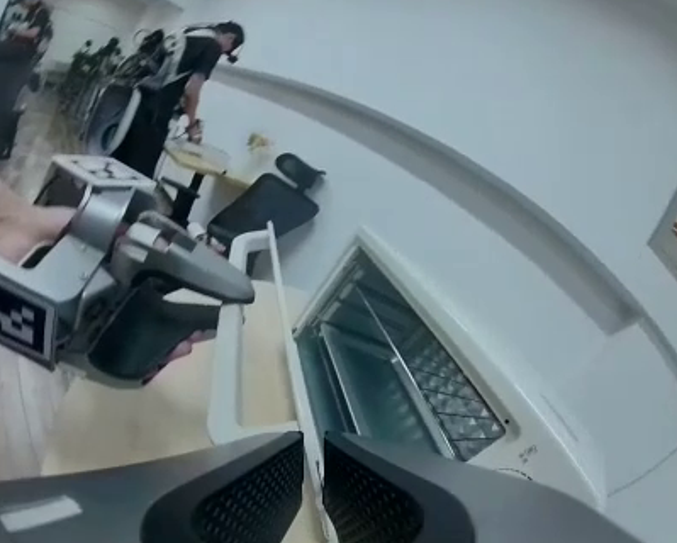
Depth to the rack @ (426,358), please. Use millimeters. 473 millimeters.
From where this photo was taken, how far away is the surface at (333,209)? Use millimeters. 1405 millimeters.
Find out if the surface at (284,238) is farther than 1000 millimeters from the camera Yes.
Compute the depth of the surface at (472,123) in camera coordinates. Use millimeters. 981 millimeters.
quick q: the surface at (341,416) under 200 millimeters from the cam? No.
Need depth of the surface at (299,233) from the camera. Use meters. 1.502 meters.
